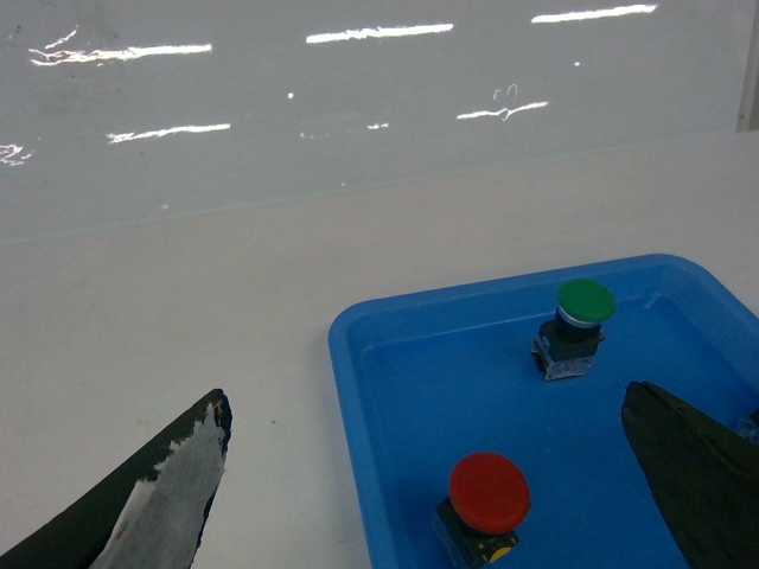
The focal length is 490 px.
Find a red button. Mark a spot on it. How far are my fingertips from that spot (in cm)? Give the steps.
Where the fingertips would meet: pixel (433, 409), depth ≈ 10.0 cm
Red button: pixel (489, 488), depth ≈ 22.7 cm
Forward = object depth − fingertip depth = 22.7 − 10.0 = 12.7 cm
Right of the fingertips ≈ 3.7 cm
Down from the fingertips ≈ 6.6 cm
Distance = √(forward² + right² + down²) = √(12.7² + 3.7² + 6.6²) = 14.8 cm
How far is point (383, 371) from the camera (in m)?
0.37
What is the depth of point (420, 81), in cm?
53.7
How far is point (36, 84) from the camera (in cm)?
44.8
